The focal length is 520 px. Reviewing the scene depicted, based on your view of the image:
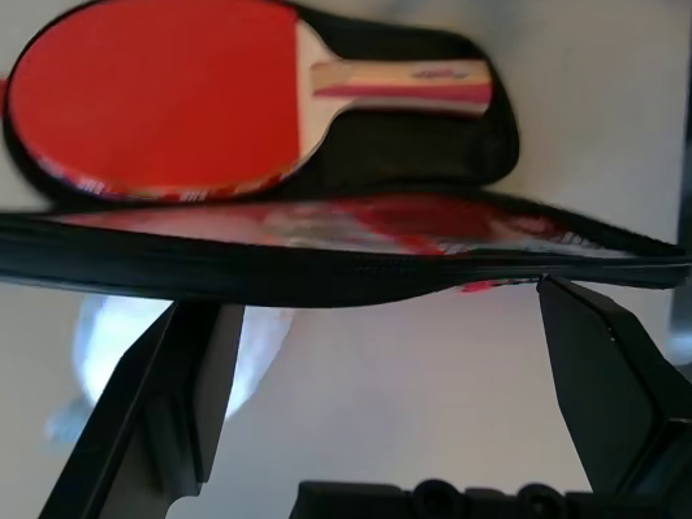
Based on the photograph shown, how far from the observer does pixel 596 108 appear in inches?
12.88

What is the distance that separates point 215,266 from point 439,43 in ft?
0.934

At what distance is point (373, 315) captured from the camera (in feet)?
0.877

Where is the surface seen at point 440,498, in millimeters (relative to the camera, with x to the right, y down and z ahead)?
(11, 29, 61)

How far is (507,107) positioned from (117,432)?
299 mm

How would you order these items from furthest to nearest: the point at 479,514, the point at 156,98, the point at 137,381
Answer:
the point at 156,98 > the point at 137,381 > the point at 479,514

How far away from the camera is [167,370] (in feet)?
0.275

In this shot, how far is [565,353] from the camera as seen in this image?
0.367ft

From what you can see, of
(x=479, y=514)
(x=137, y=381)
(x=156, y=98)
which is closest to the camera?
(x=479, y=514)

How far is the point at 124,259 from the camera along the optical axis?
3.32 inches

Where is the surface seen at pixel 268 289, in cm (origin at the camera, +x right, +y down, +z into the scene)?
(-1.4, 0.5, 9.4)

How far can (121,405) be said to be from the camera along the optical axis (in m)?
0.077

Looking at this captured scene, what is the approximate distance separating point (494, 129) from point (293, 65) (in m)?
0.123

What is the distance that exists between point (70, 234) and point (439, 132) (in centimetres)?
24.4

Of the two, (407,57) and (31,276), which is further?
(407,57)

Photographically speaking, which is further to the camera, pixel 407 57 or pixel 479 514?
pixel 407 57

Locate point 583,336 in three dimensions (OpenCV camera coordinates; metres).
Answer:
(0.049, 0.016, 0.105)

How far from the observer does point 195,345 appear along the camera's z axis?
0.295ft

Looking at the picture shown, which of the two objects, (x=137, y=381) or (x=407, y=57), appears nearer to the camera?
(x=137, y=381)

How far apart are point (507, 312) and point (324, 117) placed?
14.4 cm

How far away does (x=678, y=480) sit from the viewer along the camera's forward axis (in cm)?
7.9

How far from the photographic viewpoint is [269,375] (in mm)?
255

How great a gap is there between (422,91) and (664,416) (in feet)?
0.815
